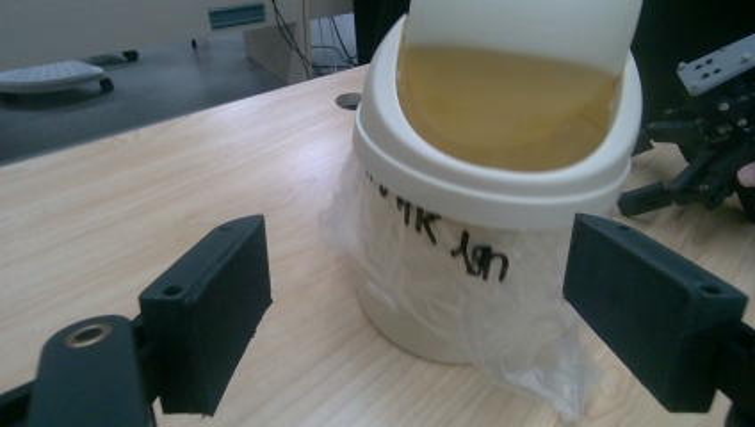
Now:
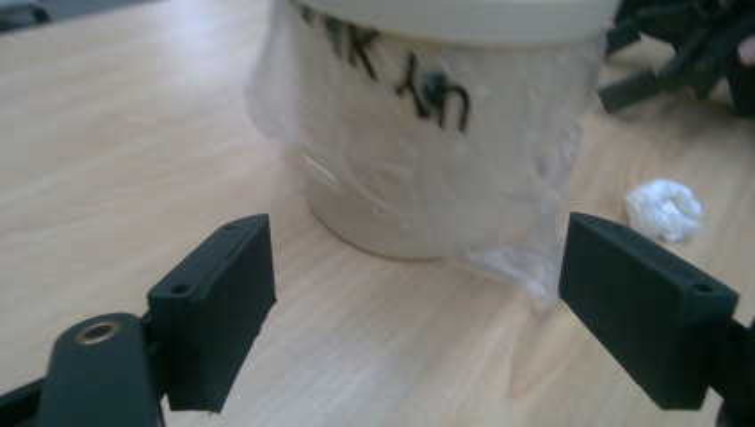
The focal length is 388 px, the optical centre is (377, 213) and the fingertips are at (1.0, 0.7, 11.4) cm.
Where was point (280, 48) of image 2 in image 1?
[356, 202]
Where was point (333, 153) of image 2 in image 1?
[395, 286]
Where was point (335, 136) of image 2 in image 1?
[398, 274]
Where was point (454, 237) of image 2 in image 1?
[492, 355]
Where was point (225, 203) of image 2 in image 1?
[286, 302]
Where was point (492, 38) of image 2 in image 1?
[528, 226]
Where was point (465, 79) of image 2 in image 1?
[505, 248]
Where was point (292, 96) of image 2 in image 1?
[363, 237]
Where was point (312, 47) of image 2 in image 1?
[385, 211]
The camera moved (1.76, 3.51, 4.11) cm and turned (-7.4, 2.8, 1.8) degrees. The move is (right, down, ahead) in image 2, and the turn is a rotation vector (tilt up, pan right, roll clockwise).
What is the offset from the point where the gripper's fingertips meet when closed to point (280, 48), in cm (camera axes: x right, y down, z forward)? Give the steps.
Same point in image 1: (356, 202)
Lens distortion: small
With the camera's turn undone = (356, 202) rotated by (7.4, -2.8, -1.8) degrees = (335, 152)
Disparity in y = 152 - 48 = 104 px
Pixels from centre = 152 - 213 = -61 px
Depth = (focal length * move down - pixels from centre * move ahead) / disparity = (388 * 3.51 - (-61) * 4.11) / 104 = (1361.88 - (-250.71)) / 104 = 1612.59 / 104 = 15.5 cm
Right of the camera = (x - centre x) * depth / focal length = (280 - 377) * 15.5 / 388 = -3.9 cm
Down from the camera = (y - centre y) * depth / focal length = (48 - 213) * 15.5 / 388 = -6.6 cm
Offset = (right, down, depth) - fingertips = (-3.9, -6.6, 15.5) - (1.0, 0.7, 11.4) = (-4.9, -7.3, 4.1) cm
Between the fingers? no
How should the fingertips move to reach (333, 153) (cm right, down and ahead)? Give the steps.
Same point in image 1: (395, 286)
Lens distortion: small
With the camera's turn undone = (395, 286) rotated by (7.4, -2.8, -1.8) degrees = (377, 235)
Disparity in y = 235 - 153 = 82 px
Pixels from centre = 235 - 213 = 22 px
Depth = (focal length * move down - pixels from centre * move ahead) / disparity = (388 * 3.51 - 22 * 4.11) / 82 = (1361.88 - 90.42) / 82 = 1271.46 / 82 = 15.5 cm
Right of the camera = (x - centre x) * depth / focal length = (333 - 377) * 15.5 / 388 = -1.8 cm
Down from the camera = (y - centre y) * depth / focal length = (153 - 213) * 15.5 / 388 = -2.4 cm
Offset = (right, down, depth) - fingertips = (-1.8, -2.4, 15.5) - (1.0, 0.7, 11.4) = (-2.8, -3.1, 4.1) cm
Between the fingers? no
